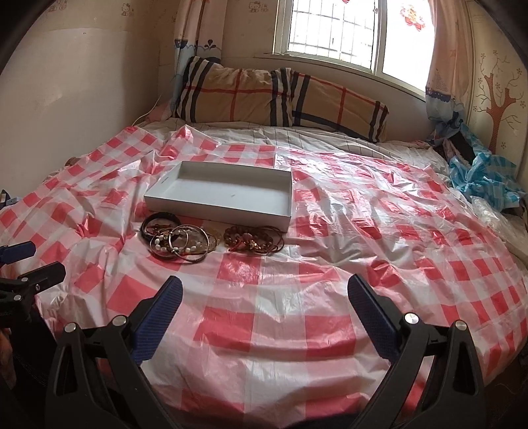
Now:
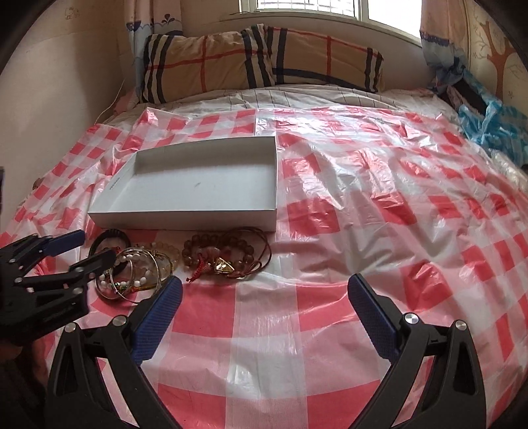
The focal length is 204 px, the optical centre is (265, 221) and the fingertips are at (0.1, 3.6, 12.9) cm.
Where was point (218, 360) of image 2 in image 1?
[249, 295]
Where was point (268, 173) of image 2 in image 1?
[285, 196]
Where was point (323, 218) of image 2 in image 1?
[318, 228]
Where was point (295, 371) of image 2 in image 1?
[298, 301]
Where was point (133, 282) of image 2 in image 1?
[185, 248]
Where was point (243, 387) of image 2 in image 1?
[265, 308]
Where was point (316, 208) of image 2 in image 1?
[315, 221]
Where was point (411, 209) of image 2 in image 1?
[378, 230]
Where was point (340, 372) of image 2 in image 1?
[324, 306]
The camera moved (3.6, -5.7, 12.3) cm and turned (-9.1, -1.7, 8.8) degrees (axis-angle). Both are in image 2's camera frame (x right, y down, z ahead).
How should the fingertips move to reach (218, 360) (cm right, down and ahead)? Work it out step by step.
Same point in image 1: (249, 295)
Lens distortion: too large to triangulate
Depth ~ 12.9 cm
Right of the camera ~ -3.7 cm
Down from the camera ~ 10.9 cm
From the fingertips = (right, down, depth) - fingertips = (-3.7, 10.9, 12.9) - (0.1, 3.6, 12.9) = (-3.8, 7.3, 0.0) cm
Between the fingers? no
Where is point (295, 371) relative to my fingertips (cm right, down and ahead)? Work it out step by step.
Same point in image 1: (298, 301)
Lens distortion: too large to triangulate
Depth ~ 11.7 cm
Right of the camera ~ 2.2 cm
Down from the camera ~ 10.9 cm
From the fingertips = (right, down, depth) - fingertips = (2.2, 10.9, 11.7) - (0.1, 3.6, 12.9) = (2.1, 7.3, -1.2) cm
Between the fingers? no
